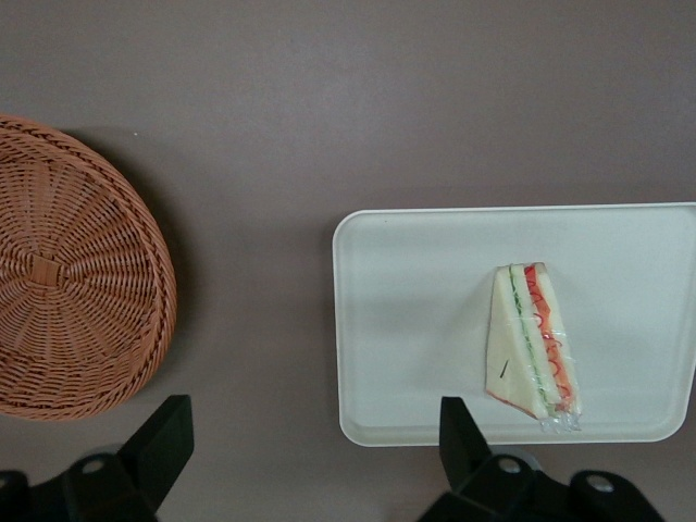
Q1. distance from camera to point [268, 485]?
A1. Somewhere near 50 centimetres.

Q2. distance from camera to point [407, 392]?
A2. Somewhere near 46 centimetres.

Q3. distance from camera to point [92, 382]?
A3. Somewhere near 43 centimetres.

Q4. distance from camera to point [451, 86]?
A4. Somewhere near 39 centimetres.

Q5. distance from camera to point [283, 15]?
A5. Somewhere near 37 centimetres.

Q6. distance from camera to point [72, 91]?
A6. Somewhere near 39 centimetres.

